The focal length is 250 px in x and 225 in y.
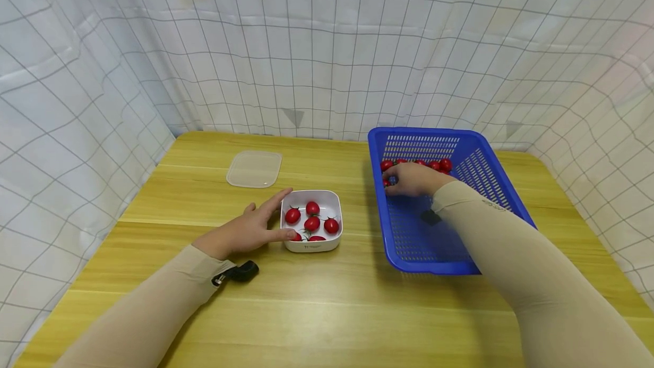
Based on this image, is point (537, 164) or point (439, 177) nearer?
point (439, 177)

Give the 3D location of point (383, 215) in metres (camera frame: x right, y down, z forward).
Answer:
(0.096, 0.059, 0.426)

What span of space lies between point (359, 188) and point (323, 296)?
27.2 cm

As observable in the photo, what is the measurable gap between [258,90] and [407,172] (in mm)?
403

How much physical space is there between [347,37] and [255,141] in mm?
359

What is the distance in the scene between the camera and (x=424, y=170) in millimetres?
486

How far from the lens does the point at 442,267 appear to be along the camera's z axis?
38.0 centimetres

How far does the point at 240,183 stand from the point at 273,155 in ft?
0.377

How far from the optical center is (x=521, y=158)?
0.698 m

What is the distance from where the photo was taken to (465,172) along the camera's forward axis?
586 mm

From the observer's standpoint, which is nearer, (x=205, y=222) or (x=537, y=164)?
(x=205, y=222)

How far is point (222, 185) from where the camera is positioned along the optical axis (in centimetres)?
58.3

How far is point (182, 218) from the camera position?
1.664ft

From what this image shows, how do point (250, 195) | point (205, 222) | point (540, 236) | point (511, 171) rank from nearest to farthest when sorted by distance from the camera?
1. point (540, 236)
2. point (205, 222)
3. point (250, 195)
4. point (511, 171)

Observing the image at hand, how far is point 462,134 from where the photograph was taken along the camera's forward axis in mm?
578

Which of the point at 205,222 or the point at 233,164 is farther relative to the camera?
the point at 233,164

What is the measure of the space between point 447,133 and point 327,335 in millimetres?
516

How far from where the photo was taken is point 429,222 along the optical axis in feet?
1.620

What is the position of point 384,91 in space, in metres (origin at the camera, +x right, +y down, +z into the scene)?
(0.137, -0.244, 0.598)

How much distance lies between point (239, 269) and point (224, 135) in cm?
43.3

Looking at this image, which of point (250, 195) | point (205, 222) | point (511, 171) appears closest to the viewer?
point (205, 222)

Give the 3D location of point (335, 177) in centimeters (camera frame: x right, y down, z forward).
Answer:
(2.2, -1.8, 61.6)

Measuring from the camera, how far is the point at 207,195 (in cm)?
55.8
